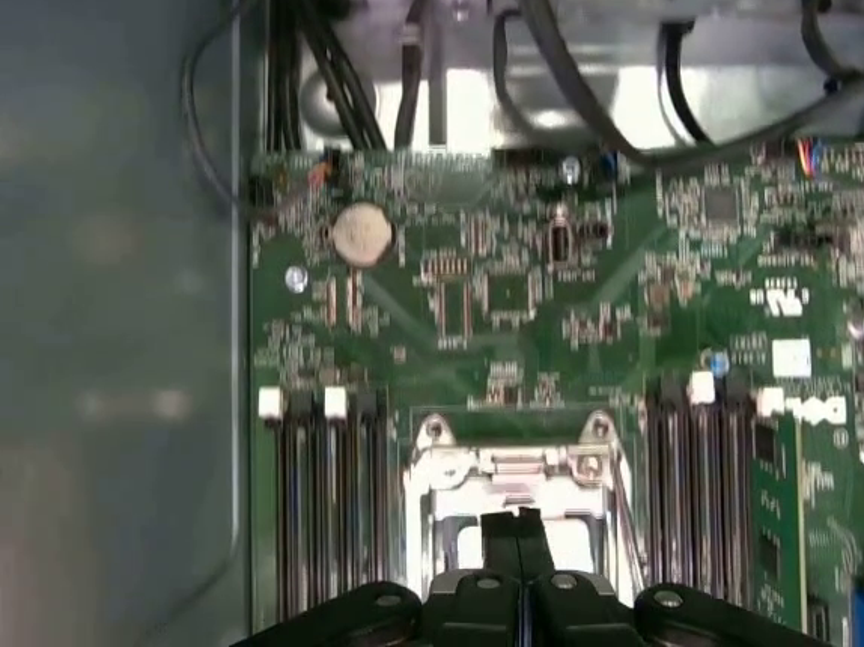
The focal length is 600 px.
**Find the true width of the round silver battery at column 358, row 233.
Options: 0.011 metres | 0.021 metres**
0.021 metres

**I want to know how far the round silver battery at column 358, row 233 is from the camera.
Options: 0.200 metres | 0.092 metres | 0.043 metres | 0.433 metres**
0.200 metres

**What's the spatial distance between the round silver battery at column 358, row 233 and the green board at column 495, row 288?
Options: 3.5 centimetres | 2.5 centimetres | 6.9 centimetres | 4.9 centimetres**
4.9 centimetres

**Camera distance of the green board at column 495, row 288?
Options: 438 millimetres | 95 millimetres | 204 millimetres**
204 millimetres

